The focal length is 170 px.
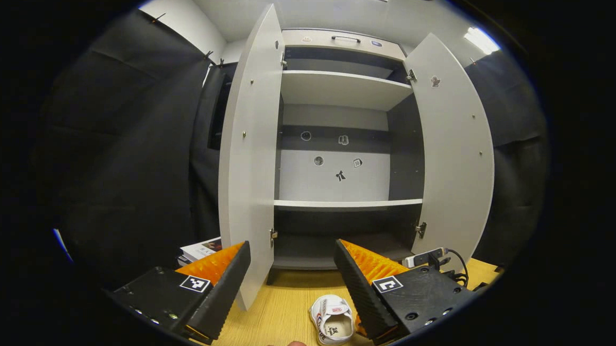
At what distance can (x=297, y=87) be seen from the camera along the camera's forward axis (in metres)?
0.55

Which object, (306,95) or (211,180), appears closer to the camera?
(306,95)

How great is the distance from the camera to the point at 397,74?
53.0cm

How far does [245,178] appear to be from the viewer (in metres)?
0.24

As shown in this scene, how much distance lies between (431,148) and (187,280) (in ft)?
1.94

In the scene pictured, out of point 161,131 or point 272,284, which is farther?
point 161,131

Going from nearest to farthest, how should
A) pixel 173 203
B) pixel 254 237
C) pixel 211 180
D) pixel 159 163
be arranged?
pixel 254 237 → pixel 159 163 → pixel 173 203 → pixel 211 180

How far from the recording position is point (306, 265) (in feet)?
1.34

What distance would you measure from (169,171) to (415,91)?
108.6 cm

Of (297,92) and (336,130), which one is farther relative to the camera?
(336,130)

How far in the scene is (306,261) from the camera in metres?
0.43

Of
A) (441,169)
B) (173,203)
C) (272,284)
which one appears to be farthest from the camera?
(173,203)

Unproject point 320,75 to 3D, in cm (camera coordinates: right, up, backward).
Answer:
(4.6, 35.9, -46.7)

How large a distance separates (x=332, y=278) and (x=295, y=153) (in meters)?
0.58

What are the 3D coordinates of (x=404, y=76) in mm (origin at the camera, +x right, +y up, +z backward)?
(390, 426, -481)

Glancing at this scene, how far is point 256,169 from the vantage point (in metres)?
0.29

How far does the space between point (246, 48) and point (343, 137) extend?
1.914ft

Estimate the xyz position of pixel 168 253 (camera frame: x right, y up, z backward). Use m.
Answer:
(-0.669, -0.455, -0.517)

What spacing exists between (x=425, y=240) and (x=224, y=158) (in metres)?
0.57

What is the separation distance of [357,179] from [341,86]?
44.2 cm

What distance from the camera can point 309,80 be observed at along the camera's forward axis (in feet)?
1.65

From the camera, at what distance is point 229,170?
0.18 meters

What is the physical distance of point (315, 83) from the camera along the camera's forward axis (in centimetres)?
51.8
